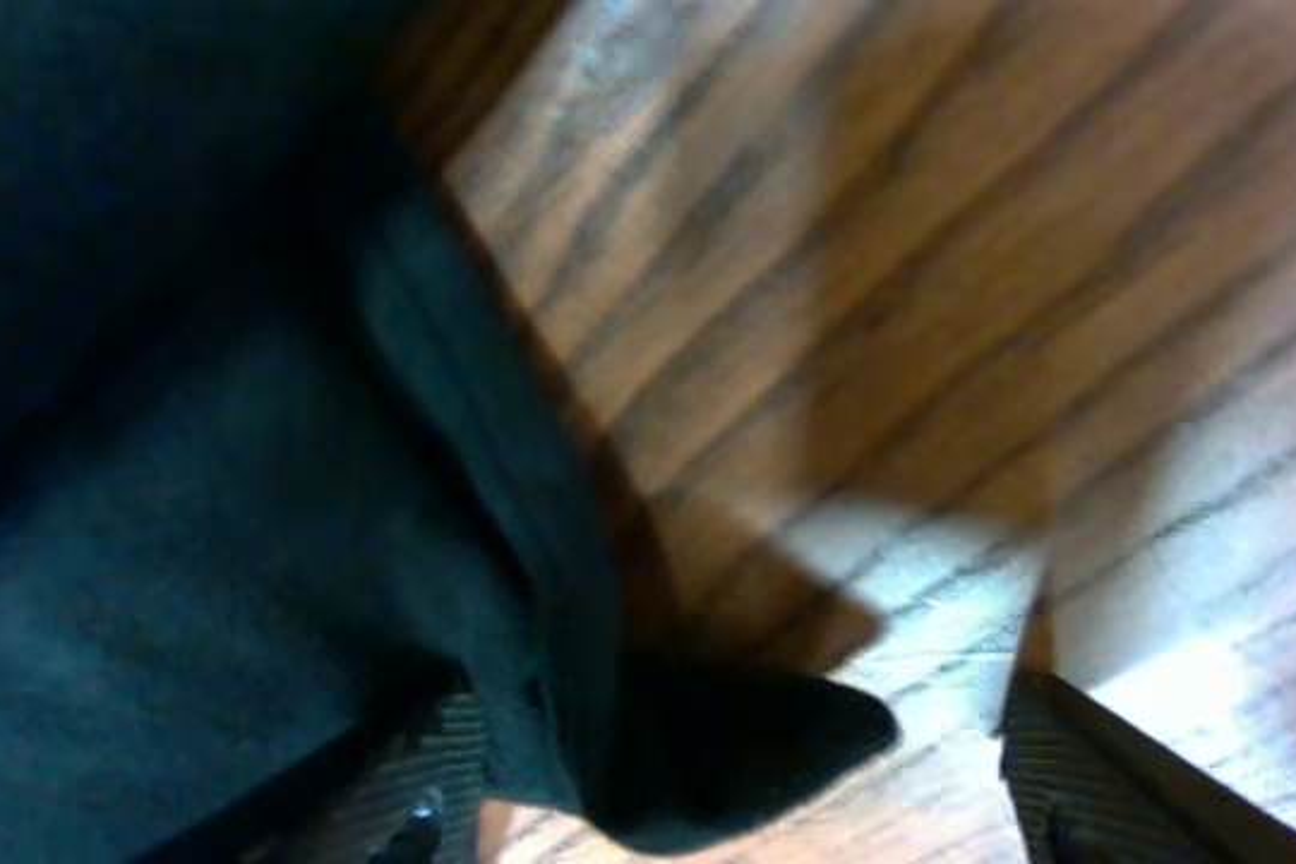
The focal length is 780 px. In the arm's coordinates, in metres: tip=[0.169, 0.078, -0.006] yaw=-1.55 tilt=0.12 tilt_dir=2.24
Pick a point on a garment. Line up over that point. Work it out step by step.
Garment: pixel (298, 543)
Going straight down, the gripper lands at: (740, 714)
Gap right in the image ≈ -0.051 m
Gap up in the image ≈ 0.022 m
Image right, in the arm's axes = (cos(yaw), sin(yaw)) = (cos(-1.55), sin(-1.55)) = (0.021, -1.000)
Image up, in the arm's axes = (-sin(yaw), cos(yaw)) = (1.000, 0.021)
Move = gap right * image right + gap up * image up = -0.051 * (0.021, -1.000) + 0.022 * (1.000, 0.021) = (0.021, 0.051) m
Goal = tip + move = (0.169, 0.078) + (0.021, 0.051) = (0.190, 0.129) m
Length of the move = sqrt(0.021^2 + 0.051^2) = 0.055 m
Lined up already (within 0.02 m)? 0.055 >= 0.02, so no
